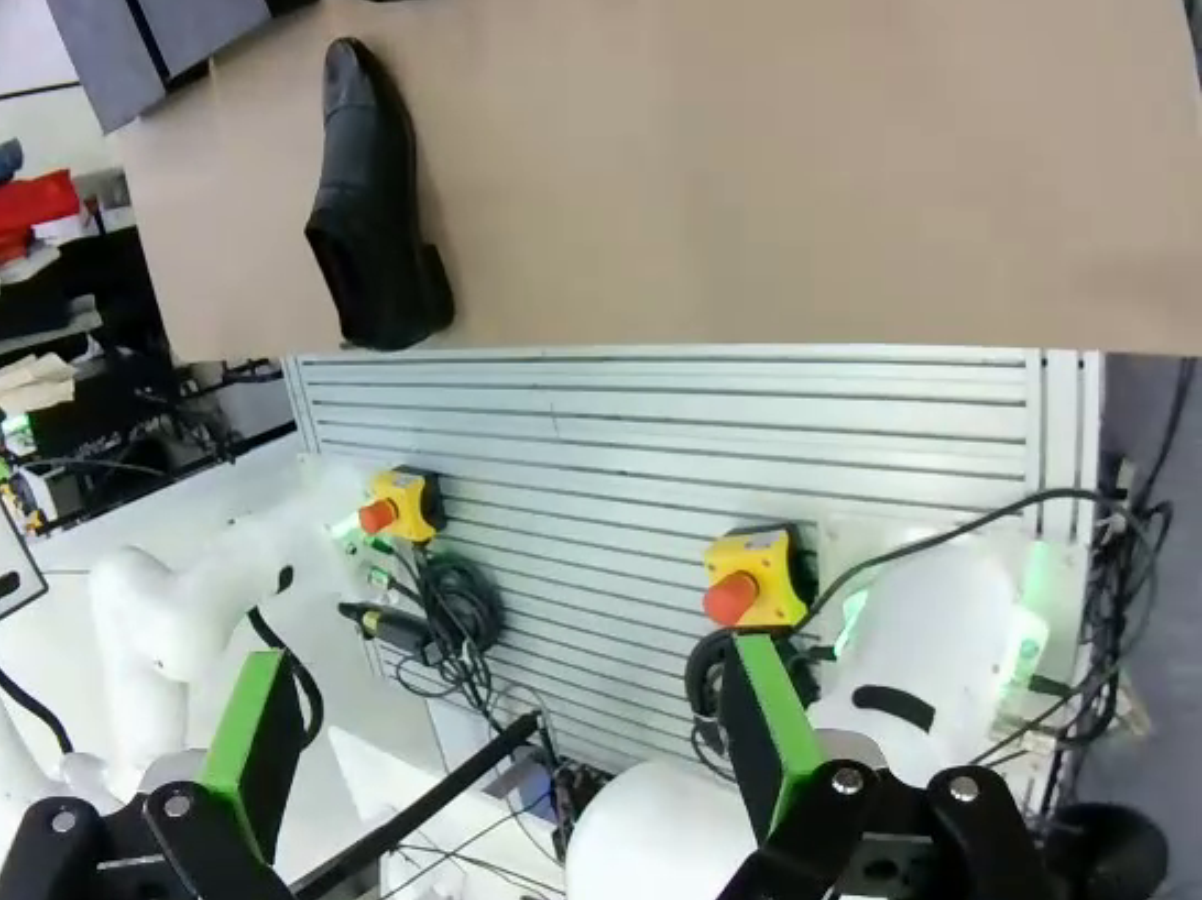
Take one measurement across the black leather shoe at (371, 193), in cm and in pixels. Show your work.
Physical size ≈ 8.8 cm
Opposite edges: (313, 207), (414, 183)
Size in pixels = √((414 − 313)² + (207 − 183)²) = 104 px
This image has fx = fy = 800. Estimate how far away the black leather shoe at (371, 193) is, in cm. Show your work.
Distance = focal length × physical size / size in pixels = 800 × 8.8 / 104 = 67.7 cm
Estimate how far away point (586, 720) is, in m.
0.991
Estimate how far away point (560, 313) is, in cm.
61.4
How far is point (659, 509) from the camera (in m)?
0.791
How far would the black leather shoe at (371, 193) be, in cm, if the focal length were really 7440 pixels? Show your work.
Distance = focal length × physical size / size in pixels = 7440 × 8.8 / 104 = 629.5 cm
